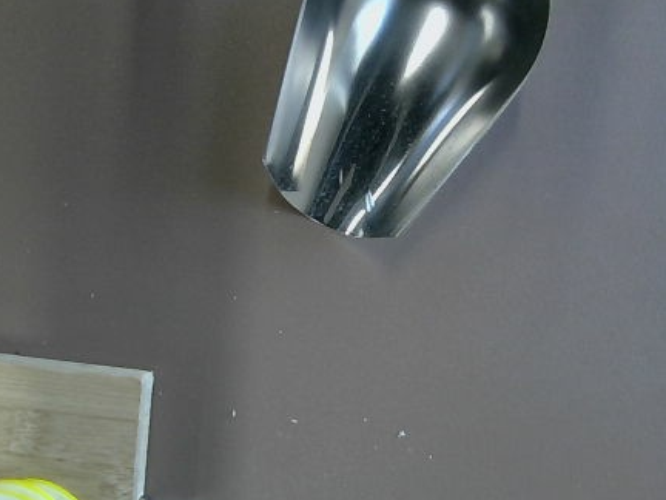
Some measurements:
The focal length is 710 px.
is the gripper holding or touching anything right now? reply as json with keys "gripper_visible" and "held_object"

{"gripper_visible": false, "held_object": null}

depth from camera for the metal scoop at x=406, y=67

31.0cm

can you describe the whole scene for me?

a shiny, curved metal scoop-like object comes in from the top of the view, over a plain brownish-grey surface with a few pale specks on it. in the bottom left there's the corner of a light wooden board with a pale edge, and a bit of something bright yellow shows there too.

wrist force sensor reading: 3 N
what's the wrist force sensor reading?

3 newtons

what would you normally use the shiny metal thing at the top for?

it looks like a scoop, which is normally used for scooping up loose stuff like ice, flour or grain.

